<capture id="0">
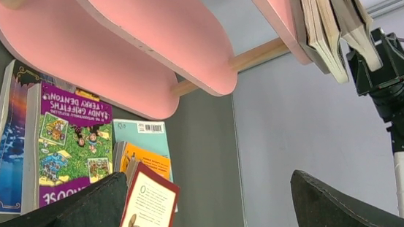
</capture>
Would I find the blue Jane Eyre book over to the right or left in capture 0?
left
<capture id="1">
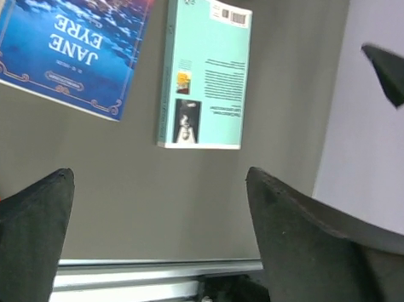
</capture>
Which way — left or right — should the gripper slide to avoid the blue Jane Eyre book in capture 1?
right
